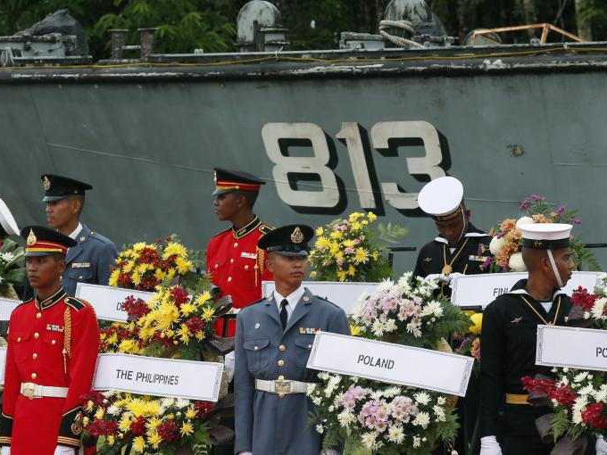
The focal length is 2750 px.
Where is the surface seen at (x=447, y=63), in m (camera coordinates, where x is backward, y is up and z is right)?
(-22.30, 1.33, 1.17)

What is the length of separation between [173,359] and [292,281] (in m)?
0.86

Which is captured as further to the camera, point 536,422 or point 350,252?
point 350,252

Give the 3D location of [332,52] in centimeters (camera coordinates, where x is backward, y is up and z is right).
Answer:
(-2348, 150, 25)

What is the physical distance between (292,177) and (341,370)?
479 inches

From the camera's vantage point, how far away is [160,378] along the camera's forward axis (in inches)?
520

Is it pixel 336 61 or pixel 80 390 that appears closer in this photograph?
pixel 80 390

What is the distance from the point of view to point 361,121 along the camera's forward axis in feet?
76.9

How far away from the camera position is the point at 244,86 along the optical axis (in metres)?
24.5

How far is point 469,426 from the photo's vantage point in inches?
579

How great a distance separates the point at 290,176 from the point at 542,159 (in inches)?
121

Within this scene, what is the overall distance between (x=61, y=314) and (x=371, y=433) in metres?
2.09

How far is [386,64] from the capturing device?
22.9 metres

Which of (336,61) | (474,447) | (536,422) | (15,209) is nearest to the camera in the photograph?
(536,422)

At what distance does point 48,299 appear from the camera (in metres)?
13.5

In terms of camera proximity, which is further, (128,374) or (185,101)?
(185,101)

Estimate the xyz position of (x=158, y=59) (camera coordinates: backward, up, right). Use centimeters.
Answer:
(-2522, 154, -133)

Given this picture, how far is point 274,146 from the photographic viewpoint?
24.5 metres

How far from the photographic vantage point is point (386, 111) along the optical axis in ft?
76.0

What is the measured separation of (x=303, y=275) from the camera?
12.9m

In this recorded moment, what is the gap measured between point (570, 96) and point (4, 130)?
830cm

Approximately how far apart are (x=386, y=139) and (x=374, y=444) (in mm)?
11429

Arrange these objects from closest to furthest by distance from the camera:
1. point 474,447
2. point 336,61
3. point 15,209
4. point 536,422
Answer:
point 536,422 → point 474,447 → point 336,61 → point 15,209
